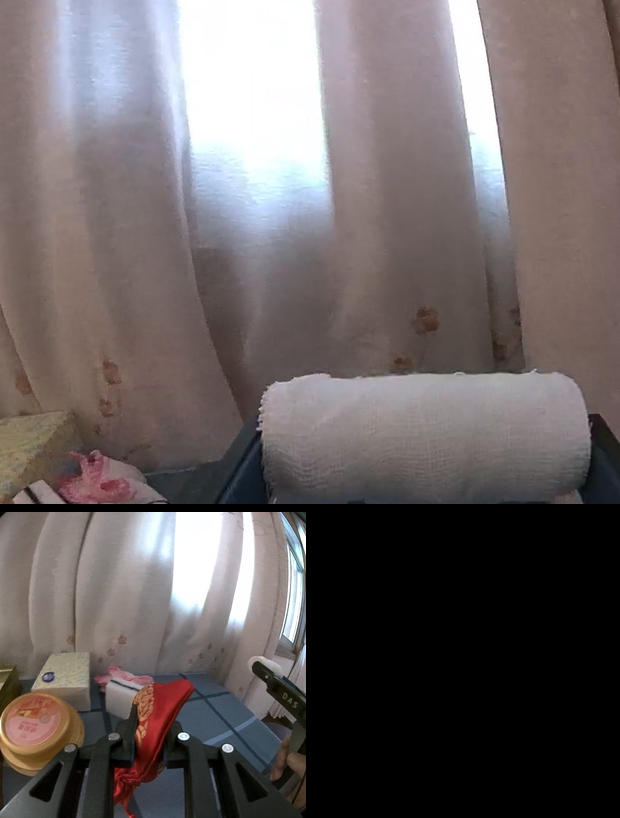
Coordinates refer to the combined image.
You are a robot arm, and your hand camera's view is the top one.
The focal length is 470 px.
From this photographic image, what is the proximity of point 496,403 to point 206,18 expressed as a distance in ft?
0.970

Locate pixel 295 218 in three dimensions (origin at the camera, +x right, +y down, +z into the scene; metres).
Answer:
(-0.010, -0.022, 0.299)

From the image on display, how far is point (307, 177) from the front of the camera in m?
0.294

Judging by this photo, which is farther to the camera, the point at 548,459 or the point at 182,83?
the point at 182,83

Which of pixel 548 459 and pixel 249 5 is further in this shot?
pixel 249 5

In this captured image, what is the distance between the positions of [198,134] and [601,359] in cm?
26.9

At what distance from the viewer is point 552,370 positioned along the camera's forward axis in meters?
0.202

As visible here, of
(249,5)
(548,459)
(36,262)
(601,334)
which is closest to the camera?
(548,459)

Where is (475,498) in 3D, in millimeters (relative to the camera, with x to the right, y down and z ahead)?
(35, 55, 89)

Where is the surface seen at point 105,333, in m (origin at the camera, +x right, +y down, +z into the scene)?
(-0.150, 0.053, 0.309)

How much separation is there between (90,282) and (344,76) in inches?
8.43

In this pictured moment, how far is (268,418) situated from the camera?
0.102 m

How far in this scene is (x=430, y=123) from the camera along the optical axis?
0.269 metres

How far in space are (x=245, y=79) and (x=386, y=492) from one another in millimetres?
261

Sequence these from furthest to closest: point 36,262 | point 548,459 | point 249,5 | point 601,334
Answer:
point 36,262, point 249,5, point 601,334, point 548,459

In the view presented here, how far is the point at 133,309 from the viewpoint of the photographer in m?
0.301

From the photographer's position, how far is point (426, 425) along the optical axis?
92 millimetres

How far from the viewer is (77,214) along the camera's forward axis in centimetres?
28.7

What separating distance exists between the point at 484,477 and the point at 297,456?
42mm

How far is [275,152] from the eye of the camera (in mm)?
292

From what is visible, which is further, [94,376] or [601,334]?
[94,376]

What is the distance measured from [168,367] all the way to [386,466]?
0.250m

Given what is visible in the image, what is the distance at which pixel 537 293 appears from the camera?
0.672ft
